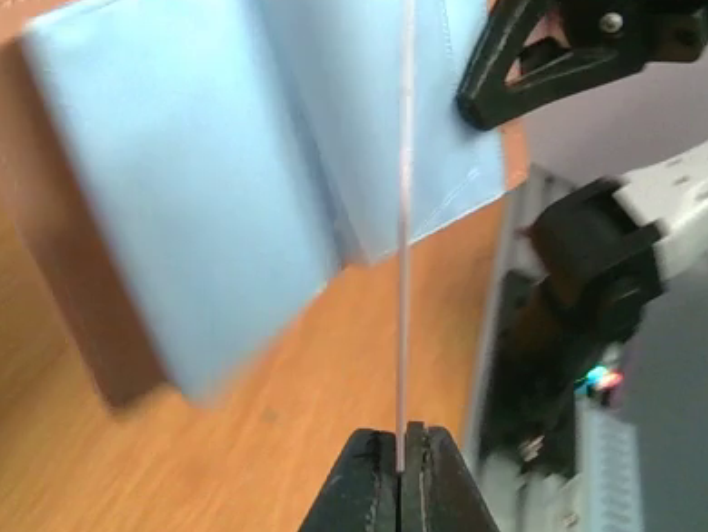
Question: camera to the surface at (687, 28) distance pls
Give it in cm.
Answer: I'd say 22.3 cm.

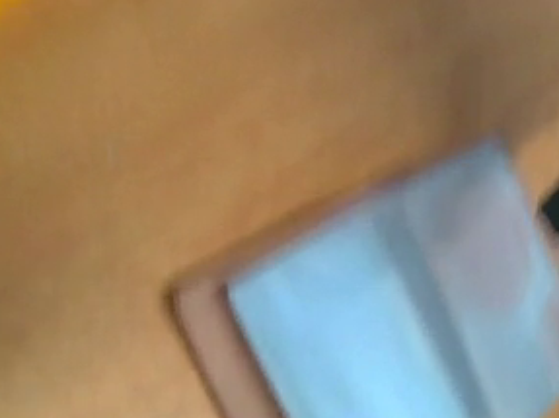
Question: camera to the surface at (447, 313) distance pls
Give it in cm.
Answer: I'd say 26.0 cm.

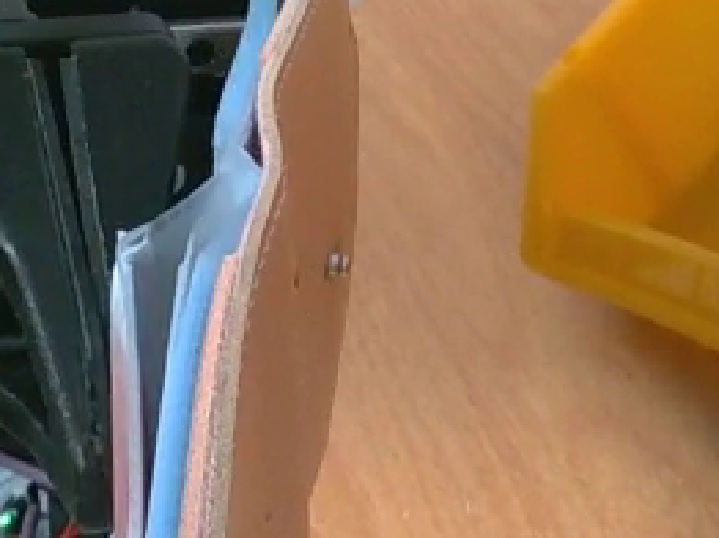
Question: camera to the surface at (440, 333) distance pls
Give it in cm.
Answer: I'd say 45.6 cm.

